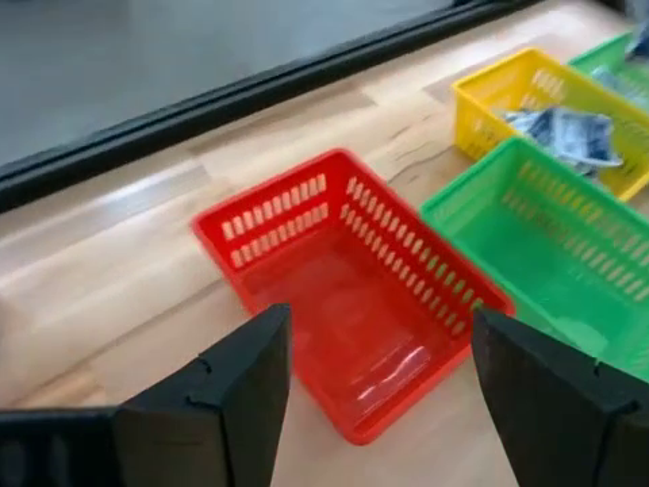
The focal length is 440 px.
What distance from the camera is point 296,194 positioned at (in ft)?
0.998

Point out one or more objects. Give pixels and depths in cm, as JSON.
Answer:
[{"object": "red bin", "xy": [350, 291], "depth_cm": 31.9}]

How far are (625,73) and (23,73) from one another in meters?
2.166

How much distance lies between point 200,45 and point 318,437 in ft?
6.936

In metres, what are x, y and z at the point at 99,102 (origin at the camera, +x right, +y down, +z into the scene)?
(-0.881, -0.555, 1.760)

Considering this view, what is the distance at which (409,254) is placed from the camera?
0.291m

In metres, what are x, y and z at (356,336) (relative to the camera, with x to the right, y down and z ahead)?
(0.022, 0.063, 0.298)

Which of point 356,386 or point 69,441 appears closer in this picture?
point 69,441

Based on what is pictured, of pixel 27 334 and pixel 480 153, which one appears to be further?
pixel 480 153

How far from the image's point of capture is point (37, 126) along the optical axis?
1.678 meters

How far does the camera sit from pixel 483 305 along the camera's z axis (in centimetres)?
25.4

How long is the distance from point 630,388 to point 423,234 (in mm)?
210

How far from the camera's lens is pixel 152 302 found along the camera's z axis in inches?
12.14

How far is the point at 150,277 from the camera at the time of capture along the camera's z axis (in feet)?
1.050

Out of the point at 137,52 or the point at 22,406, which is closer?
the point at 22,406

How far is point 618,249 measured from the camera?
11.45 inches

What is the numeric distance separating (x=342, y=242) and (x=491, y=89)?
0.213m

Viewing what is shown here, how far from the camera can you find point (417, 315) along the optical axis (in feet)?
1.005
